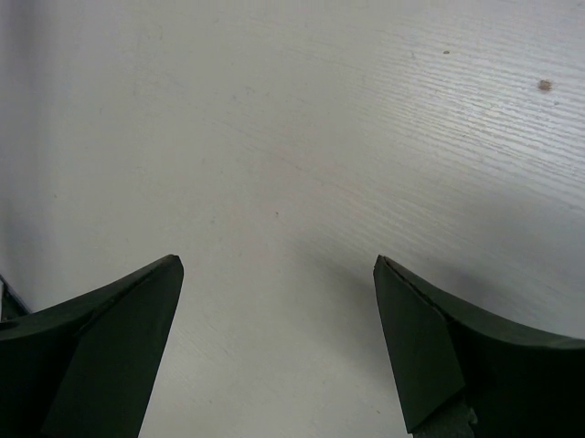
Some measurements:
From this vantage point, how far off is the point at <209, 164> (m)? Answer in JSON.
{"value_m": 0.32}
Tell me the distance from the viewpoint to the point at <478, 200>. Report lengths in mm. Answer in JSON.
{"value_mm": 207}
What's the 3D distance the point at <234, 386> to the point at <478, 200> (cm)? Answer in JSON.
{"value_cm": 26}
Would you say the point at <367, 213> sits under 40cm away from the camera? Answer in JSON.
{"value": true}
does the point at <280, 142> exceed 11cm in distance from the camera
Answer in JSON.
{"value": true}
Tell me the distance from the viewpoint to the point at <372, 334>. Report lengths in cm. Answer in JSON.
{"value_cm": 25}
